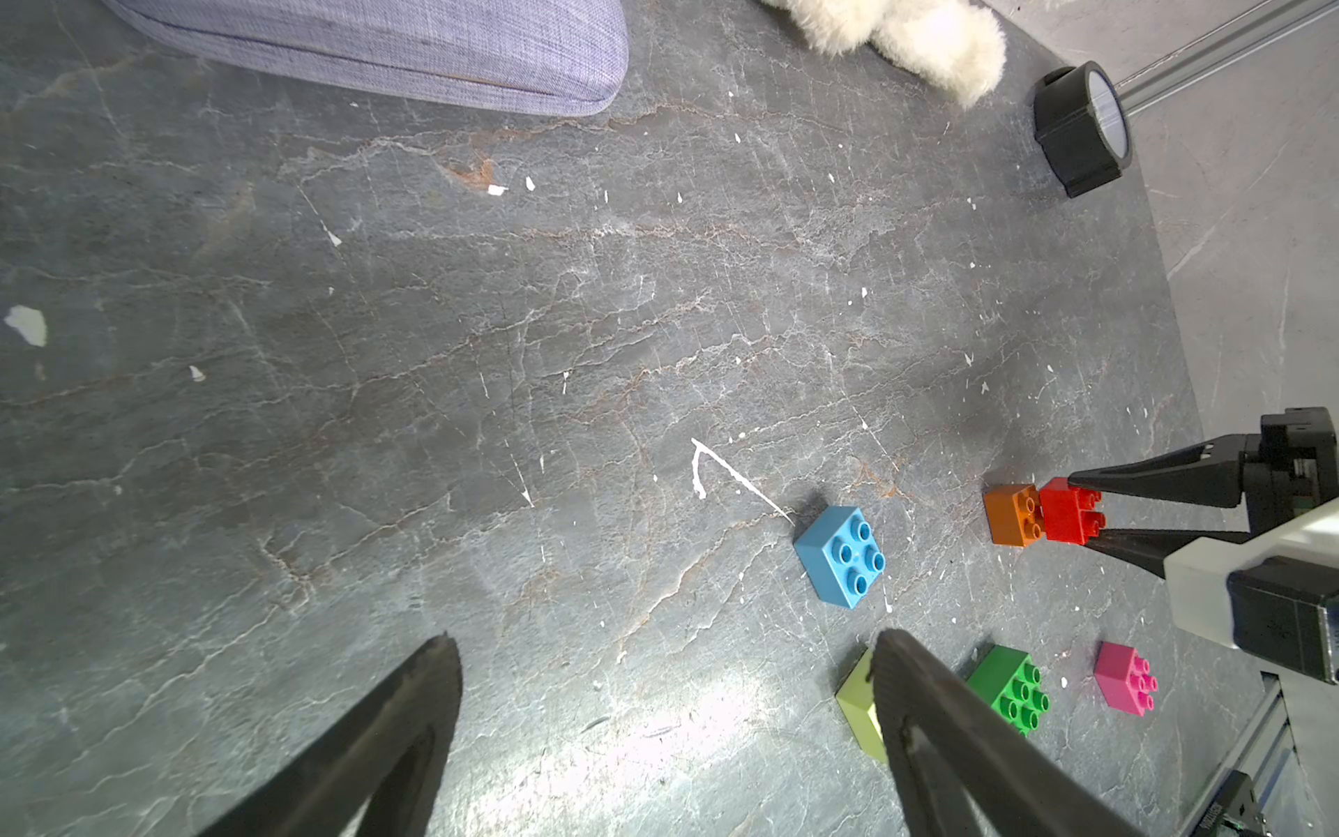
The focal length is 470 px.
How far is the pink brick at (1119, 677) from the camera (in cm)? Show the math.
True span ~ 4.6 cm
Opposite edges: (1094, 671), (1157, 687)
Span in pixels = sqrt((1157 - 1094)**2 + (687 - 671)**2) = 65 px
Depth = focal length * true span / span in pixels = 470 * 4.6 / 65 = 33.3 cm
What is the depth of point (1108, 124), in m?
0.443
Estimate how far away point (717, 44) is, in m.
0.254
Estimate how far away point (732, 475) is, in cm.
21.7
